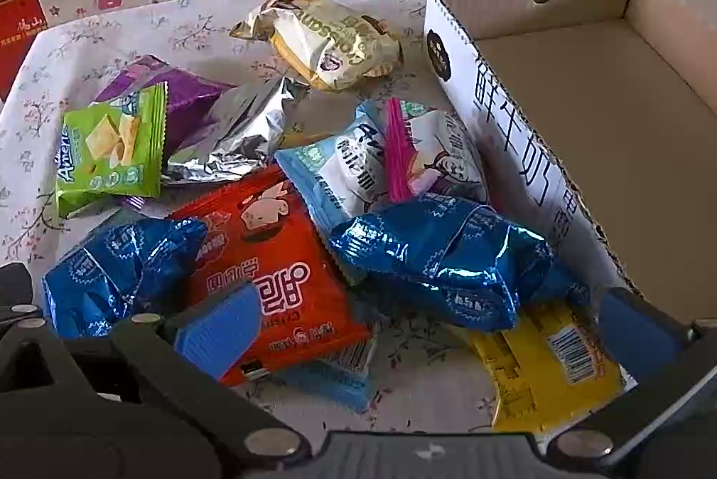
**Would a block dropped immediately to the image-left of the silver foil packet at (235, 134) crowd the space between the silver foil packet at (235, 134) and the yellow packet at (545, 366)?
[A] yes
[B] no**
[B] no

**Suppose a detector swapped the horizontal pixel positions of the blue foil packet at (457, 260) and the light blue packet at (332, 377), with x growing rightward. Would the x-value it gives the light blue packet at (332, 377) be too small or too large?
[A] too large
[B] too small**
[A] too large

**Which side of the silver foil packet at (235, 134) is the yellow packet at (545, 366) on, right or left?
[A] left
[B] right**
[B] right

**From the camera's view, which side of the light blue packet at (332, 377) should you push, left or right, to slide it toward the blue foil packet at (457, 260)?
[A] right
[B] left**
[B] left

